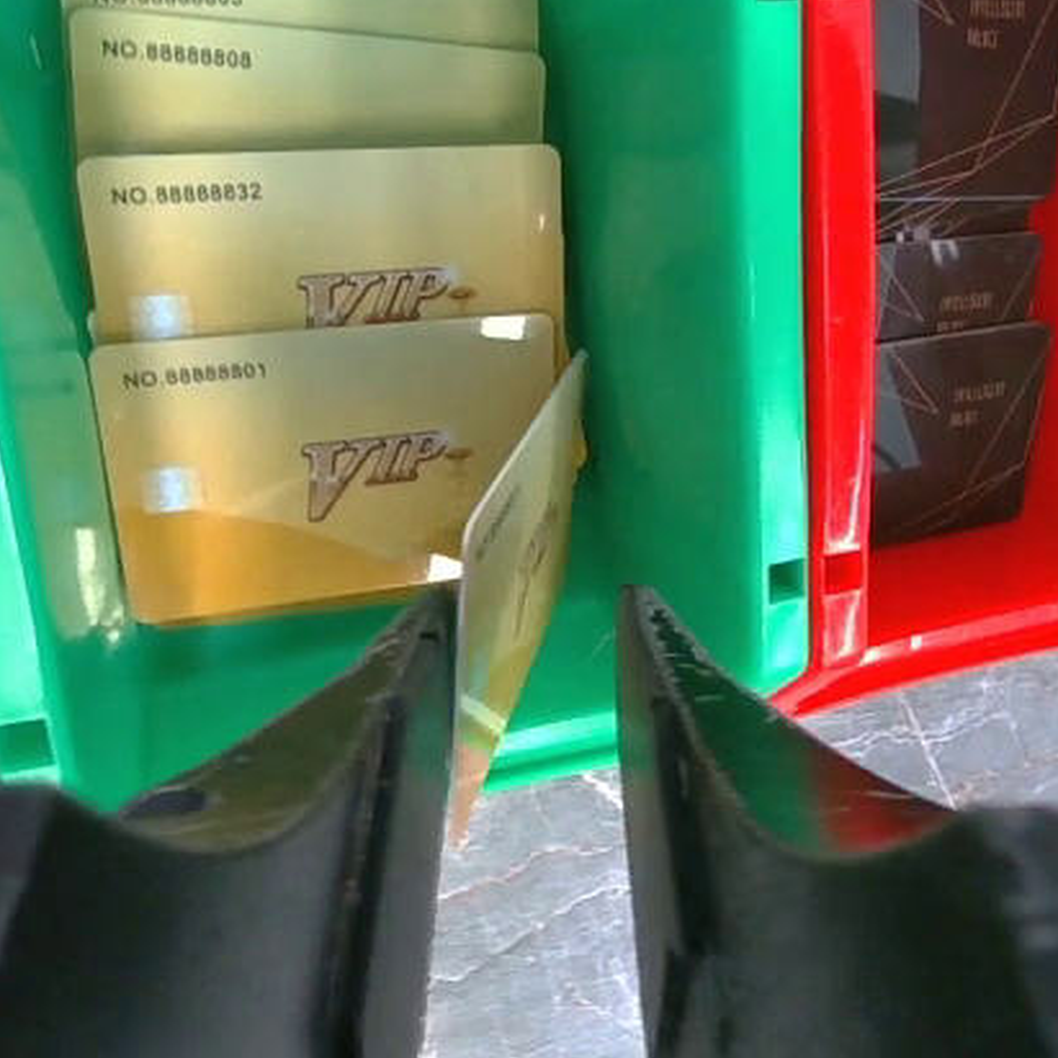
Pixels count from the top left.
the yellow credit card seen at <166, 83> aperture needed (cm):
2.0
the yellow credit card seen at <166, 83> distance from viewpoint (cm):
17.4
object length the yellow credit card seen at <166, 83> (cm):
8.4
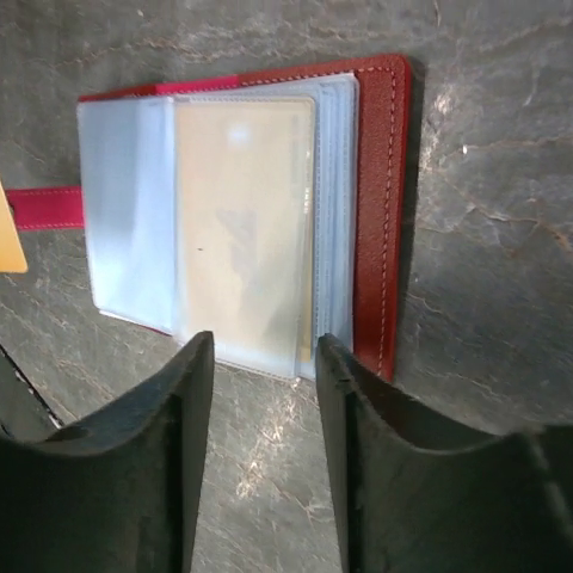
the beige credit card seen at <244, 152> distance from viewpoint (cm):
15.5
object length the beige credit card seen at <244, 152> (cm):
9.3
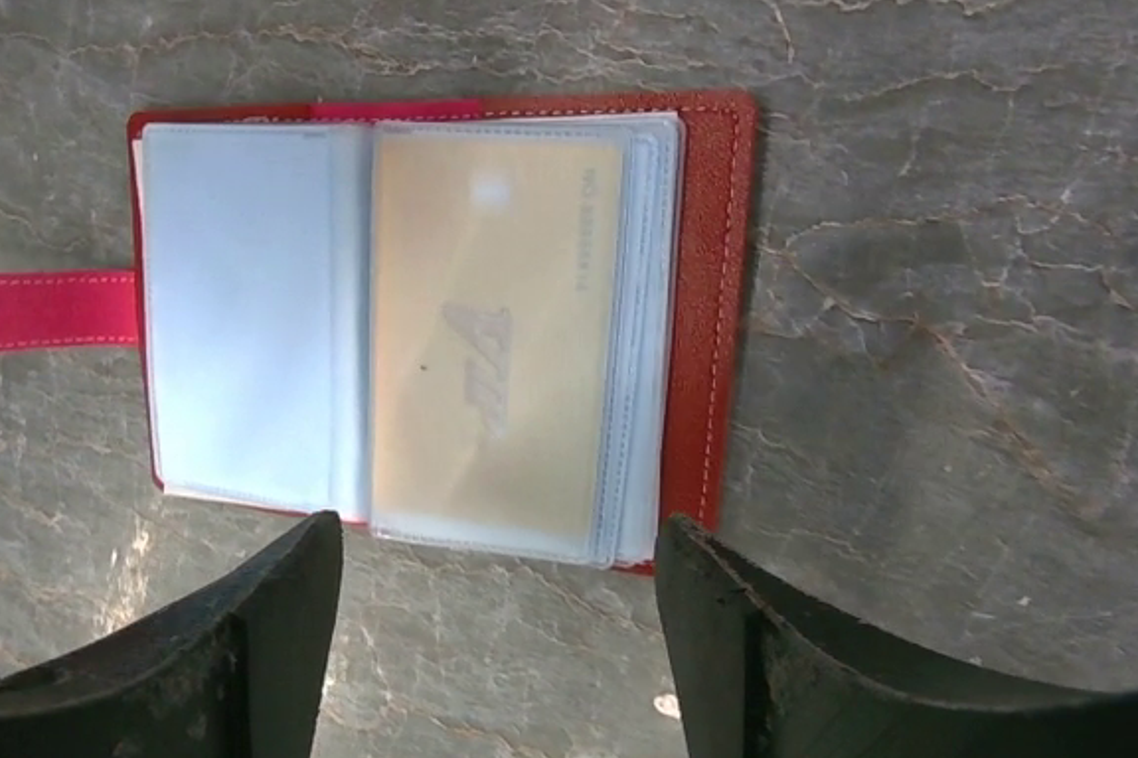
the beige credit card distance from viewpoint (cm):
16.7
